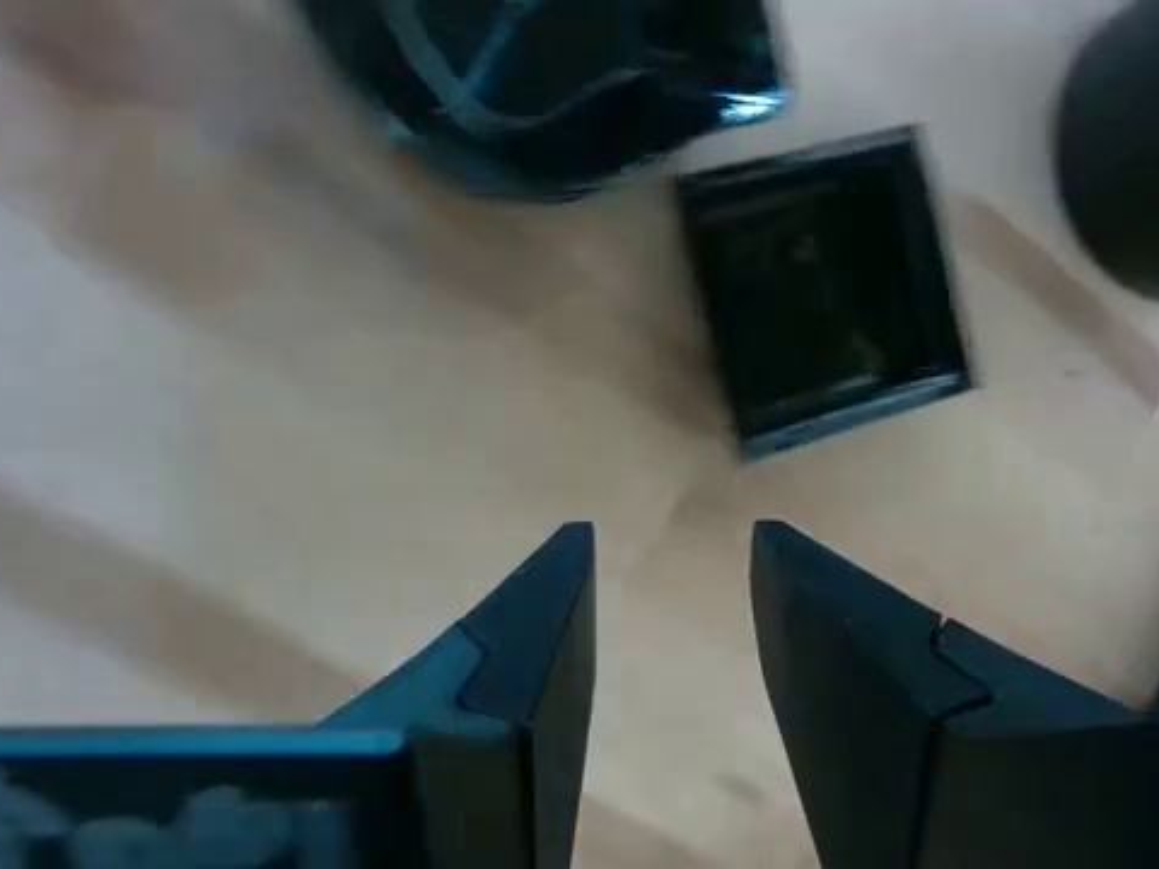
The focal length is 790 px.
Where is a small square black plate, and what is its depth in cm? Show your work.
Position in the image: (810, 225)
Opposite edges: (793, 155), (855, 423)
Size in pixels = √((855 - 793)² + (423 - 155)²) = 275 px
Physical size ≈ 6.2 cm
Distance = focal length · physical size / size in pixels = 790 · 6.2 / 275 = 17.8 cm
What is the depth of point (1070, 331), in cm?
20.6
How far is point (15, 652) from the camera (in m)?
0.15
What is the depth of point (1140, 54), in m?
0.17
